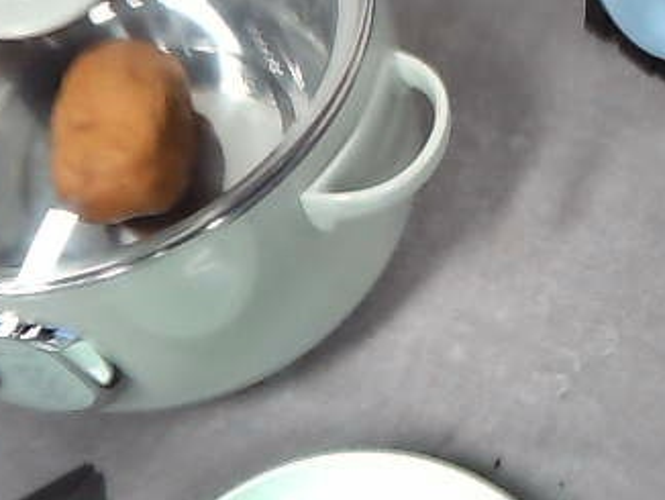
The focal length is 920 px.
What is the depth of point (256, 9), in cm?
44.7
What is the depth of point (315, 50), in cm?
42.8
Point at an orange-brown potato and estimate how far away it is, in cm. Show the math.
Pixel: (123, 135)
Edges: (52, 131), (194, 131)
Size in pixels = 194 - 52 = 142 px
True size ≈ 5.8 cm
Depth = focal length * true size / size in pixels = 920 * 5.8 / 142 = 37.6 cm
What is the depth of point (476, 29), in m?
0.51
